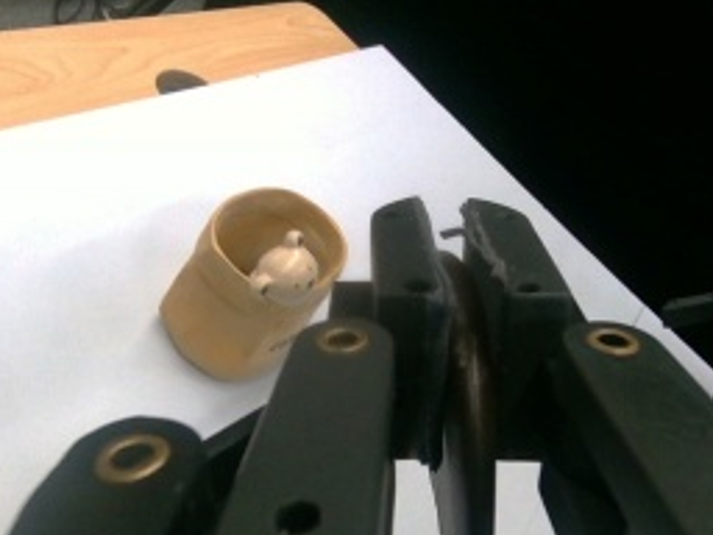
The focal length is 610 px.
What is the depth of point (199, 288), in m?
0.297
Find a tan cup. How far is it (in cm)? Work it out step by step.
Position in the image: (232, 330)
Edges: (198, 363), (306, 200)
Apparent span = √((306 - 198)² + (363 - 200)²) = 196 px
Real span ≈ 10.5 cm
Distance = focal length · real span / apparent span = 610 · 10.5 / 196 = 32.7 cm
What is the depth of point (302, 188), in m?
0.457
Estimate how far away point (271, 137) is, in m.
0.471
